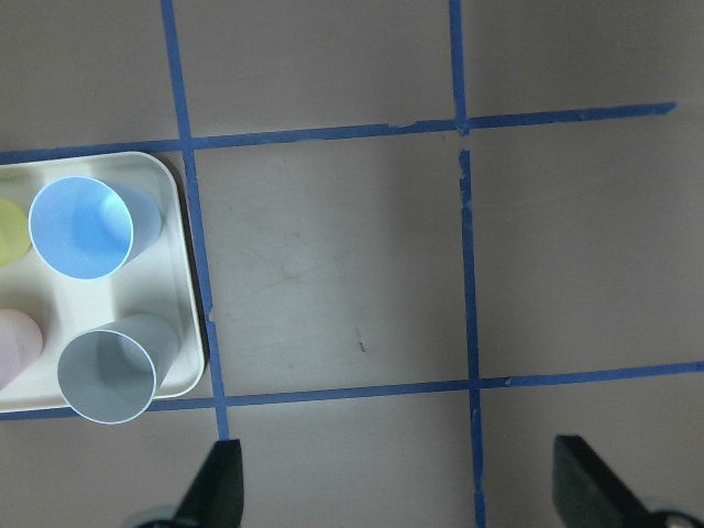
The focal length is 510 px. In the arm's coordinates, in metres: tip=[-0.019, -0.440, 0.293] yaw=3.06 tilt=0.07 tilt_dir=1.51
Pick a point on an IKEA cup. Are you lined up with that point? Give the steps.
IKEA cup: at (20, 334)
Spot straight below the gripper: (368, 269)
Offset right in the picture ≈ -0.293 m
Offset up in the picture ≈ -0.045 m
Picture right, in the arm's axes = (cos(yaw), sin(yaw)) = (cos(3.06), sin(3.06)) = (-0.997, 0.082)
Picture up, in the arm's axes = (-sin(yaw), cos(yaw)) = (-0.082, -0.997)
Move = offset right * picture right + offset up * picture up = -0.293 * (-0.997, 0.082) + (-0.045) * (-0.082, -0.997) = (0.296, 0.021) m
Target = tip + move = (-0.019, -0.440) + (0.296, 0.021) = (0.277, -0.419) m
Length of the move = sqrt(0.296^2 + 0.021^2) = 0.297 m
Lined up (within 0.02 m)? 0.297 >= 0.02, so no
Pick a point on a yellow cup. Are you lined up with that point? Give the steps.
Yellow cup: at (15, 242)
Spot straight below the gripper: (368, 269)
Offset right in the picture ≈ -0.293 m
Offset up in the picture ≈ 0.032 m
Picture right, in the arm's axes = (cos(yaw), sin(yaw)) = (cos(3.06), sin(3.06)) = (-0.997, 0.082)
Picture up, in the arm's axes = (-sin(yaw), cos(yaw)) = (-0.082, -0.997)
Move = offset right * picture right + offset up * picture up = -0.293 * (-0.997, 0.082) + 0.032 * (-0.082, -0.997) = (0.289, -0.056) m
Target = tip + move = (-0.019, -0.440) + (0.289, -0.056) = (0.270, -0.496) m
Length of the move = sqrt(0.289^2 + (-0.056)^2) = 0.294 m
Lined up (within 0.02 m)? 0.294 >= 0.02, so no
